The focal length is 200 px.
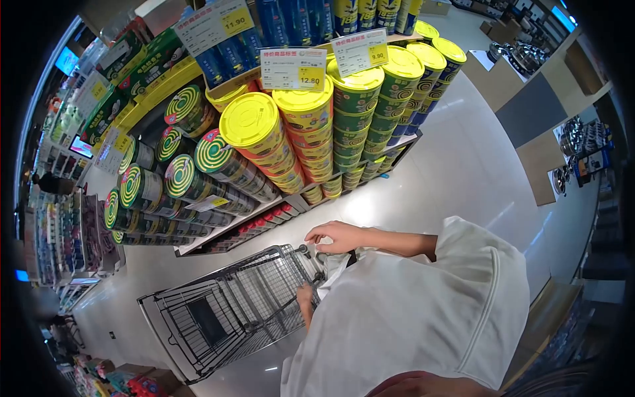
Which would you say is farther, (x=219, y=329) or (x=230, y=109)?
(x=219, y=329)

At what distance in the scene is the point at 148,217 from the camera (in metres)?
0.508

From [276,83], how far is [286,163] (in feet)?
0.904

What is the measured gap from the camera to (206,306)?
92.3 centimetres

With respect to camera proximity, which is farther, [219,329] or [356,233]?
[219,329]

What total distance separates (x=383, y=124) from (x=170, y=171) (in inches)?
28.55

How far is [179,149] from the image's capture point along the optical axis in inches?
20.55

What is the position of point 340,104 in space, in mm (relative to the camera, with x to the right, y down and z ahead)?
(44, -263, 473)

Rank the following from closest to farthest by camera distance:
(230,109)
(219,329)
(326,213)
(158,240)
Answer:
1. (230,109)
2. (158,240)
3. (219,329)
4. (326,213)

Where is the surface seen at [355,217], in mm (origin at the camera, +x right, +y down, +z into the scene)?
(258, 86, 1597)

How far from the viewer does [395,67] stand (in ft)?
1.338

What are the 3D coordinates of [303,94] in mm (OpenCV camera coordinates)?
(-43, -246, 396)

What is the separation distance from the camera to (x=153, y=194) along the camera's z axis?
43.8 centimetres

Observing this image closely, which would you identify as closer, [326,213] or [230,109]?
[230,109]

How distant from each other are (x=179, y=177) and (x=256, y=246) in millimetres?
1110

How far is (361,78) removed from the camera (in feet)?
1.314

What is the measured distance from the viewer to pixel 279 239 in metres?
1.498

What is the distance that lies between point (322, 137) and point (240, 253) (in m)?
1.315

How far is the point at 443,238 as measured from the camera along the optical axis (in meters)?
0.334

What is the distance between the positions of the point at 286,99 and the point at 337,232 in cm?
33.3

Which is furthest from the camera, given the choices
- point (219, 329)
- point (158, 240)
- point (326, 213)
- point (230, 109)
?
point (326, 213)

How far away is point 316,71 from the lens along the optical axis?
1.172 feet

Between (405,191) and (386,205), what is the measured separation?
0.228 m
